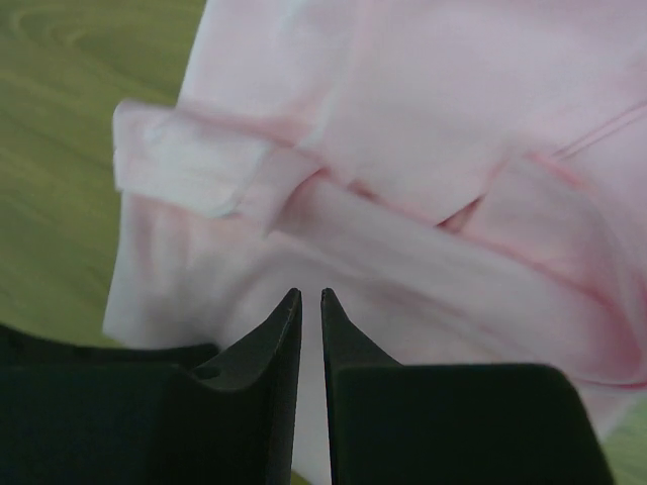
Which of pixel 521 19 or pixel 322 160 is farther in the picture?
pixel 322 160

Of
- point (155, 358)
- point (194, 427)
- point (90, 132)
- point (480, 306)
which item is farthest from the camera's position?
point (90, 132)

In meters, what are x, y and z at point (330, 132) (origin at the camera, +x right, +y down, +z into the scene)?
(0.002, -0.054, 0.192)

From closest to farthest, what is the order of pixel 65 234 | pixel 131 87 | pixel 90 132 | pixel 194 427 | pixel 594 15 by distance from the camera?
pixel 194 427 → pixel 594 15 → pixel 131 87 → pixel 90 132 → pixel 65 234

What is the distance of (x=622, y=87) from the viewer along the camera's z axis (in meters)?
0.141

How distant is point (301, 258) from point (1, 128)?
0.267 m

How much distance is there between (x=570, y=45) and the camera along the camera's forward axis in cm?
14.4

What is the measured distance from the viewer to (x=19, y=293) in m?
0.325

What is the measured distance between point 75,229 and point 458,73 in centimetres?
27.1

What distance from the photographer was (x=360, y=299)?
0.201 metres

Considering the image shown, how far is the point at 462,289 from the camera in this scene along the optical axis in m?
0.180

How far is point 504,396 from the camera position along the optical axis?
0.032 meters

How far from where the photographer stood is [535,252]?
0.536ft

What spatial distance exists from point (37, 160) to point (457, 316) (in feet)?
1.002

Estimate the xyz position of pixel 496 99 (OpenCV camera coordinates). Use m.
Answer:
(0.068, -0.058, 0.157)

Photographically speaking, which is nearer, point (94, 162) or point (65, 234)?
point (94, 162)

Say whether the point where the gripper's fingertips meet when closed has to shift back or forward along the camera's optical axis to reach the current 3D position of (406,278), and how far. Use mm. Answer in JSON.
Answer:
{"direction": "forward", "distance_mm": 38}

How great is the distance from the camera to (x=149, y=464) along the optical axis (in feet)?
0.117

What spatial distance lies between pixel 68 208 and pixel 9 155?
7.3 cm

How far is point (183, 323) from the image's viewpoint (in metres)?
0.253

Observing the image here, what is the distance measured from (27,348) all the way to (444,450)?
0.625 feet

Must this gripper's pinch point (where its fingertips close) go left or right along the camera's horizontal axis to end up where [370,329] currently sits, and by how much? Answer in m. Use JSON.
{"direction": "right", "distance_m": 0.028}

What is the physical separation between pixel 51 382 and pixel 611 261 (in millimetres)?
180

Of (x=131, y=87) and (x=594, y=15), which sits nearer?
(x=594, y=15)

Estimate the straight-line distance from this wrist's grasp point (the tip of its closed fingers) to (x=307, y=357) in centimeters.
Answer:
8.0

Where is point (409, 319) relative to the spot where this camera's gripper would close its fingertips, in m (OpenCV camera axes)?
(0.047, 0.017, 0.043)

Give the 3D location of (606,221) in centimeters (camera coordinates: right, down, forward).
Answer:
(10.7, -0.9, 15.1)
